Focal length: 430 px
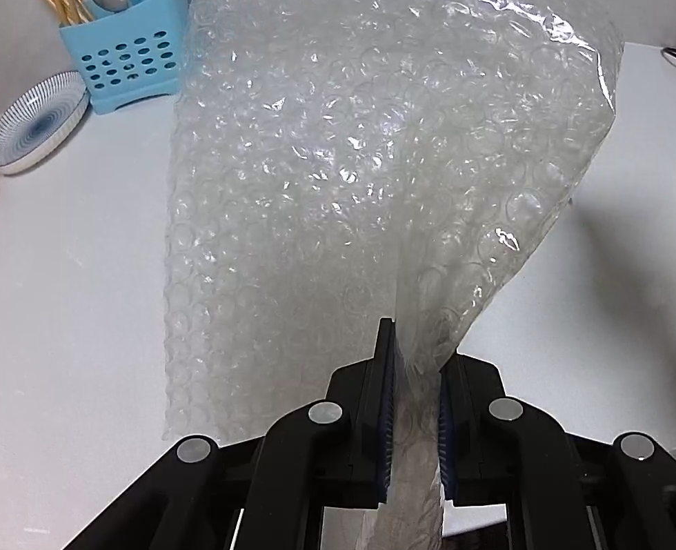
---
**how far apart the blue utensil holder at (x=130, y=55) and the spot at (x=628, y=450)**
53.1 centimetres

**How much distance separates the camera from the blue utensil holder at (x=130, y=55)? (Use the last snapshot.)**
40.1 centimetres

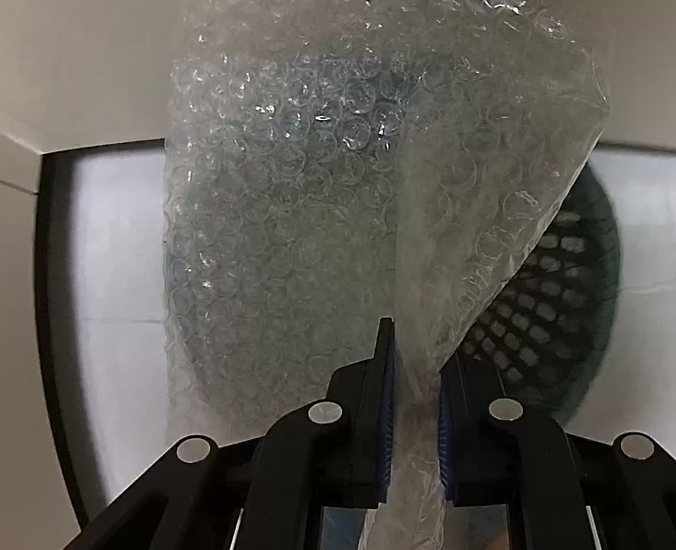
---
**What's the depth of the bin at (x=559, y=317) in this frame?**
28.1 centimetres

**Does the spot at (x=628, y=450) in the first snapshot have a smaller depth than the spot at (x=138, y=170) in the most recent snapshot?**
Yes

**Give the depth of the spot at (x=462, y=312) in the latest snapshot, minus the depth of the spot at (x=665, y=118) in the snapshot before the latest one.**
-27.6 centimetres

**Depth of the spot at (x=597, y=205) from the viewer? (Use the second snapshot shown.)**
24.1 centimetres

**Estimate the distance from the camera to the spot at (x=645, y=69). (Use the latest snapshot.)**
21.4 centimetres

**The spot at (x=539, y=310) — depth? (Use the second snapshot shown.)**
30.5 centimetres

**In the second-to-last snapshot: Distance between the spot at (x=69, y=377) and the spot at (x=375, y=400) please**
31.7 centimetres

